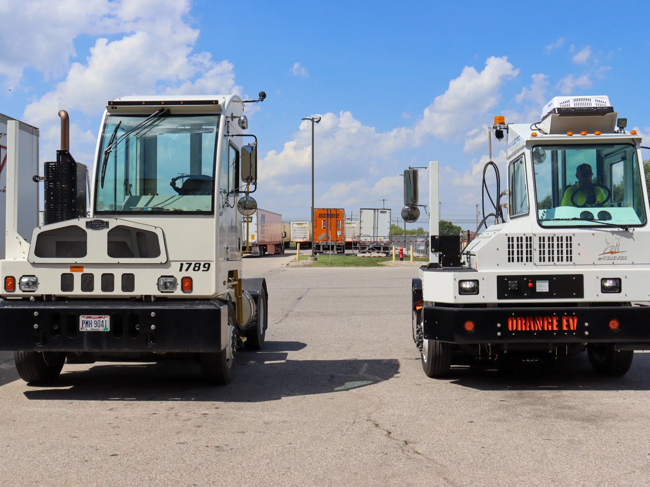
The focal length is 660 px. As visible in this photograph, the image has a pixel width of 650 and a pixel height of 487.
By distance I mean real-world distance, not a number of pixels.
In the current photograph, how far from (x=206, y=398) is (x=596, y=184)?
4733mm

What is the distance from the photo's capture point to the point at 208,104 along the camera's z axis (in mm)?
7112

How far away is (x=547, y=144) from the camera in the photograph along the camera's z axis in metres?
7.35

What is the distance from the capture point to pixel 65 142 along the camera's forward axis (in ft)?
23.6

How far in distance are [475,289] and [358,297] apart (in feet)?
36.8

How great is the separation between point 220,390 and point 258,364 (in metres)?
1.66

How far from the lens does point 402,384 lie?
24.1ft

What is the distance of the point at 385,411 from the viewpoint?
611 cm

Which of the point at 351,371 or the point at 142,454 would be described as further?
the point at 351,371

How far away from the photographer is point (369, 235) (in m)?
53.5

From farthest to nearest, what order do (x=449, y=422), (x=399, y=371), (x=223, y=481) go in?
1. (x=399, y=371)
2. (x=449, y=422)
3. (x=223, y=481)

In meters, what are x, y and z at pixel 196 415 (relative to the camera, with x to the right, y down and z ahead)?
(-1.15, 1.55, 5.98)

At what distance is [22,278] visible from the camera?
645cm

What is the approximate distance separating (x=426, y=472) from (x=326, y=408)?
195 cm

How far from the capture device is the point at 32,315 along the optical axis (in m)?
6.27

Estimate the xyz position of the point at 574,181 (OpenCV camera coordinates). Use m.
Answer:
(2.74, -0.69, 7.23)

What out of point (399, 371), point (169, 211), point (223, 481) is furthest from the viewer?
point (399, 371)

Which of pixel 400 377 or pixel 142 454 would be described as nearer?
pixel 142 454

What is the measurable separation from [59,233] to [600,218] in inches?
218

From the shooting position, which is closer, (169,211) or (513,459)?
(513,459)

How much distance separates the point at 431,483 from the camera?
4.22m

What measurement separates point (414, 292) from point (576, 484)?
4.86 m

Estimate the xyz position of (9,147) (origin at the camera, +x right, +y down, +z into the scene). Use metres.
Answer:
(-3.13, -0.95, 6.59)
